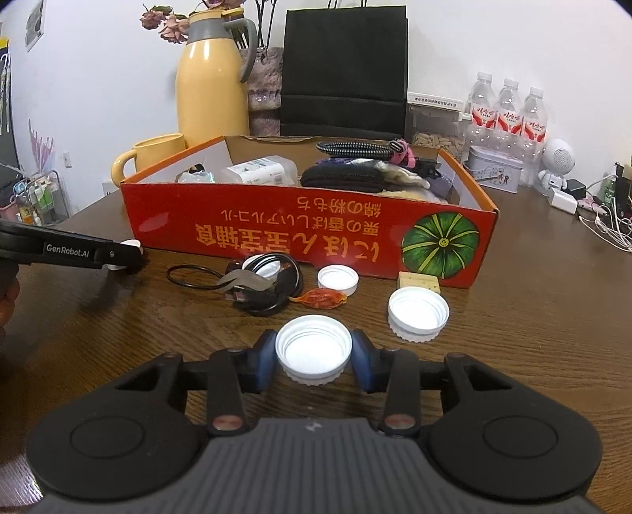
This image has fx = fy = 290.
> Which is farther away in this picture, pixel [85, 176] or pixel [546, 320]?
Pixel [85, 176].
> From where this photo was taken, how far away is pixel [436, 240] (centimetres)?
20.0 centimetres.
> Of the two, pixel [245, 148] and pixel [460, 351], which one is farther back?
Pixel [245, 148].
